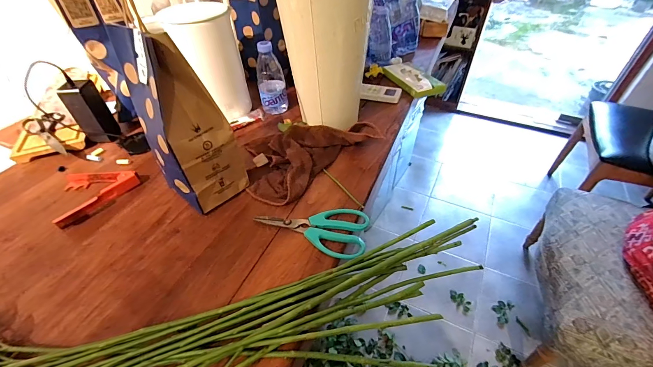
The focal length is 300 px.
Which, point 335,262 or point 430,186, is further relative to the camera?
point 430,186

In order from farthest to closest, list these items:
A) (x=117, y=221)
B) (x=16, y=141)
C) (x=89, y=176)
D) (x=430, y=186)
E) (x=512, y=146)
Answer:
(x=512, y=146) → (x=430, y=186) → (x=16, y=141) → (x=89, y=176) → (x=117, y=221)

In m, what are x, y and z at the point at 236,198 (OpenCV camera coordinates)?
(-0.159, 0.027, 0.536)

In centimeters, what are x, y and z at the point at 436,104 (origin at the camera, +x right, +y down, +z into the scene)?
(74.4, -54.0, 205.8)

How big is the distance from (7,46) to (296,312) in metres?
1.392

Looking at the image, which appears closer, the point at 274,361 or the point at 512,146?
the point at 274,361

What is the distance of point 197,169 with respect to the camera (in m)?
0.460

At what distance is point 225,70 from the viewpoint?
2.187ft

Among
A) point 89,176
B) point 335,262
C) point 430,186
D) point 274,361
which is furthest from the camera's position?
point 430,186

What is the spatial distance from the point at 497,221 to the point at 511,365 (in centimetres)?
64.4

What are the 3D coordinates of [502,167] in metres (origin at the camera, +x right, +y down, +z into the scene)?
(1.054, -0.095, 1.818)

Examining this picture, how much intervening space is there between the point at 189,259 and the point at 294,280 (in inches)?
6.50

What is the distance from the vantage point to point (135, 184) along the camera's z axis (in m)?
0.569

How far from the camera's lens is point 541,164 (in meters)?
1.681

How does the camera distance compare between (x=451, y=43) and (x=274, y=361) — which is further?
(x=451, y=43)

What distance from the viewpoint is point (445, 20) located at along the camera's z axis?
1.092 metres

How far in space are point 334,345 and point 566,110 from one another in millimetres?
2325

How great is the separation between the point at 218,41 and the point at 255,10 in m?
0.171

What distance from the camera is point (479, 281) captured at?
121.9 cm

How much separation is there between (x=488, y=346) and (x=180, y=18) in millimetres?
1297

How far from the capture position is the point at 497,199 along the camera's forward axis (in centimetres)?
154.2

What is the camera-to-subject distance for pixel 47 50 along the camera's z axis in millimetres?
1092

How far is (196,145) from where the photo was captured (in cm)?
44.4
